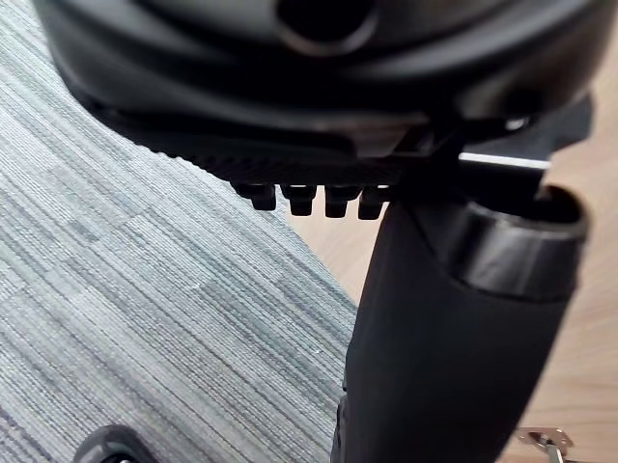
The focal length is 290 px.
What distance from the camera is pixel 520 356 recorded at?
47 millimetres

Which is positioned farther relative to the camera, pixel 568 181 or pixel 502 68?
pixel 568 181

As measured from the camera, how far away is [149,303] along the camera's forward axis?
393mm

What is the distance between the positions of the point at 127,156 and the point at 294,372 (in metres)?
0.44

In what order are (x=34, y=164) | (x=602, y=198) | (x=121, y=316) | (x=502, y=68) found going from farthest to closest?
(x=34, y=164) → (x=121, y=316) → (x=602, y=198) → (x=502, y=68)

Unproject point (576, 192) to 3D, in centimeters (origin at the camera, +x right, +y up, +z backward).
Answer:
(14.9, 3.0, -16.6)

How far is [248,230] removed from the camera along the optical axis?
0.48 m

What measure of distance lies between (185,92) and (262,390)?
16.00 inches

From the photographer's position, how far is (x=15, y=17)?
1.771ft

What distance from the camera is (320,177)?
0.224 feet

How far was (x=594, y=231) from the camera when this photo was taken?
169 millimetres

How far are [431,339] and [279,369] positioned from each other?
1.279ft

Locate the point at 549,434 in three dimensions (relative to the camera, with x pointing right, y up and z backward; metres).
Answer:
(0.214, -0.178, -0.265)

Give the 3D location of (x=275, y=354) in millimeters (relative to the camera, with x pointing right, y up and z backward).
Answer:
(-64, -155, -406)

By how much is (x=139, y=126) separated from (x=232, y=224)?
444 millimetres

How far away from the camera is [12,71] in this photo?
19.14 inches

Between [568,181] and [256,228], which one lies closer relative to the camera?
[568,181]

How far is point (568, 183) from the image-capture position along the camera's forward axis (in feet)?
0.55

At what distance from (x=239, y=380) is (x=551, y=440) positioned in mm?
345

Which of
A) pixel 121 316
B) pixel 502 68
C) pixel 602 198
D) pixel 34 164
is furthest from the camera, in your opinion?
pixel 34 164

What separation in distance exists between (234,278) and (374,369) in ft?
1.32

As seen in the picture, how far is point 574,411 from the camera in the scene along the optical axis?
0.24 metres

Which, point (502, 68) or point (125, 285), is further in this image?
point (125, 285)
